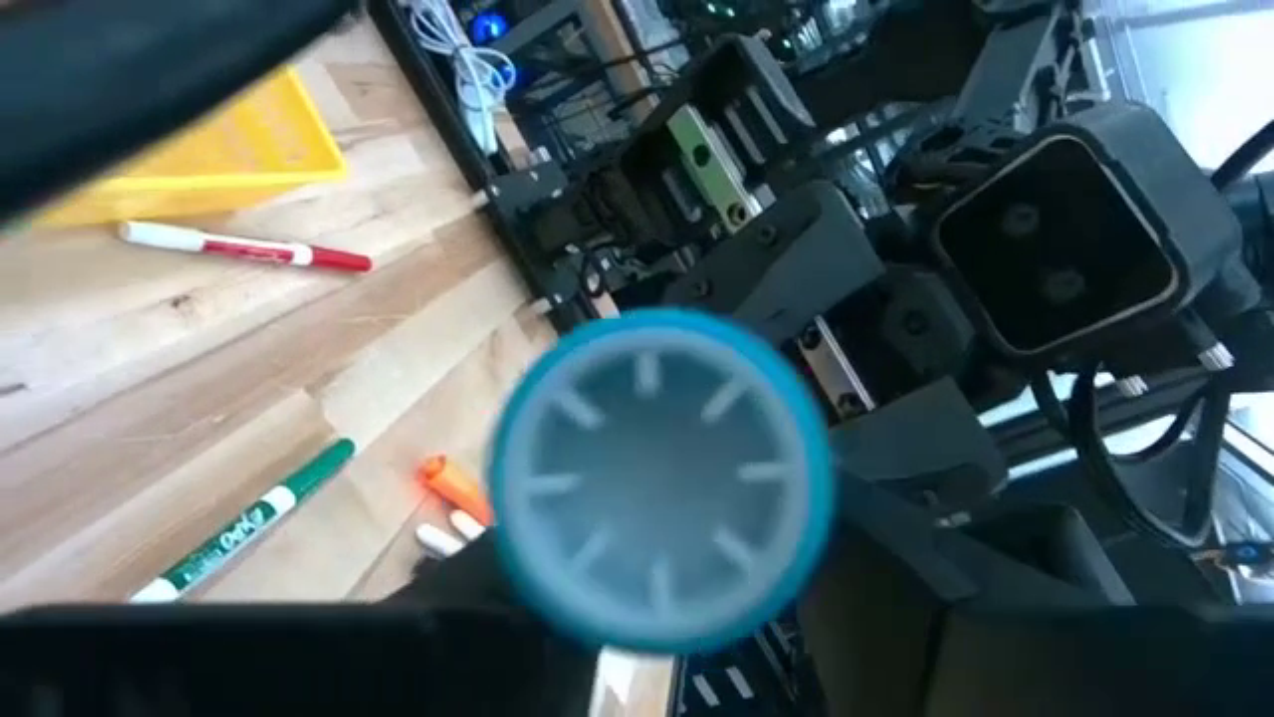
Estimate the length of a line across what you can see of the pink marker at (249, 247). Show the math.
Physical size ≈ 13.5 cm
Endpoints: (119, 230), (372, 265)
Size in pixels = √((372 − 119)² + (265 − 230)²) = 255 px
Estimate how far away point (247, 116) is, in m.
0.317
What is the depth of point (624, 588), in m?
0.061
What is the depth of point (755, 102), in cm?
17.7
